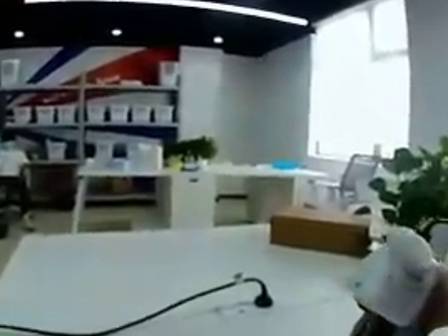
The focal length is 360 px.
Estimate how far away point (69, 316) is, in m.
0.566
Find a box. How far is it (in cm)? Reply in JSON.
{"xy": [301, 228], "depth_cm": 98.1}
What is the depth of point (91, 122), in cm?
513.5
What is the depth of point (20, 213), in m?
4.308
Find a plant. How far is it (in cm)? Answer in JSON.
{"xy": [435, 189], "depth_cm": 86.3}
